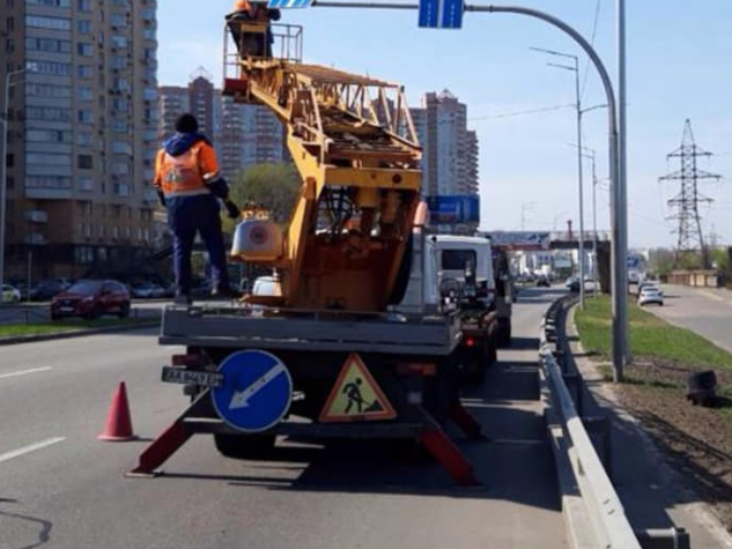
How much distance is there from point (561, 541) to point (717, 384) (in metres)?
10.9

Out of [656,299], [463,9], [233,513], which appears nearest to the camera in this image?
[233,513]

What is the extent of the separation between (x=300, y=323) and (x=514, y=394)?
31.2 ft

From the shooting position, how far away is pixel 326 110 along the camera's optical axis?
1284cm

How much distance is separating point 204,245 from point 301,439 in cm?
272

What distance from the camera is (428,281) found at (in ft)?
50.5

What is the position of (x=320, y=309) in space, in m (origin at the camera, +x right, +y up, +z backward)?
(-0.45, -0.34, -11.52)

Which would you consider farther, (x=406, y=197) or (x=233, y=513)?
(x=406, y=197)

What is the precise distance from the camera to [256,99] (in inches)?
543

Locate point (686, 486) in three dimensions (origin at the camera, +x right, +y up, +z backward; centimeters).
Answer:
(287, -190, -1032)

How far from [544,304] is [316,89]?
2275 inches

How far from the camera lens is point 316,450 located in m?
12.3

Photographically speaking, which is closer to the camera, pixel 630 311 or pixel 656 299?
pixel 630 311

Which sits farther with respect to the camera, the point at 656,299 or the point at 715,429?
the point at 656,299

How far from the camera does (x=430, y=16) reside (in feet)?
65.0

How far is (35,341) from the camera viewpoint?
31525 millimetres

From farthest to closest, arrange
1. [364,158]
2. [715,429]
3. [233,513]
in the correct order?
[715,429] → [364,158] → [233,513]

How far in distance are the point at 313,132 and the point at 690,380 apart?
7.84 metres

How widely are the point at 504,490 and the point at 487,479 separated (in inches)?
23.4

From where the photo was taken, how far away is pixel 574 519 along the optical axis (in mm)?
7931

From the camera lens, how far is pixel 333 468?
11254mm

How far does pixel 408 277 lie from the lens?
1252 centimetres

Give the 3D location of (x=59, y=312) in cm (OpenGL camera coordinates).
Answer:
(-1075, -134, -4092)
